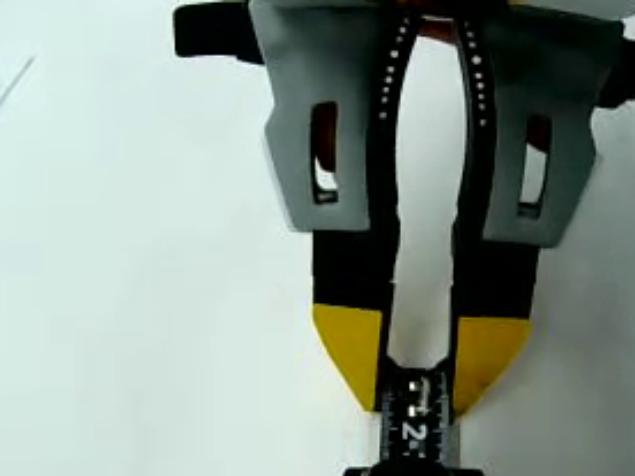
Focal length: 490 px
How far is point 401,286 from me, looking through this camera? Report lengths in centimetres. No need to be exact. It's about 19 cm away.
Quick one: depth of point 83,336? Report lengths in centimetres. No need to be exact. It's roughly 21 cm from the lens.
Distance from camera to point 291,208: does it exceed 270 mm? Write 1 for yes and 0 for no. 0
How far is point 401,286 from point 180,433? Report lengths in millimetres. Roughly 104 mm.
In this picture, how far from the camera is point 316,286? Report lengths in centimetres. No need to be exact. The camera is 14 cm from point 316,286.
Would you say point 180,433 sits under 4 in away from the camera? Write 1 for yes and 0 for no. 0
